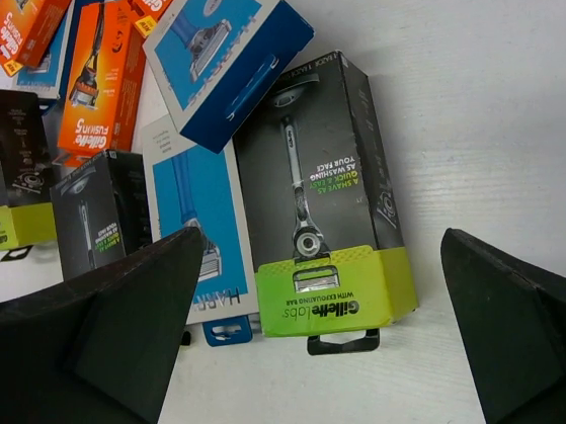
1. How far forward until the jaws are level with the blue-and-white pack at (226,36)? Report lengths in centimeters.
17.2cm
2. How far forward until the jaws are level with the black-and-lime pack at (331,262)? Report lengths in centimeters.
4.2cm
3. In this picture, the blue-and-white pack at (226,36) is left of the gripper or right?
left
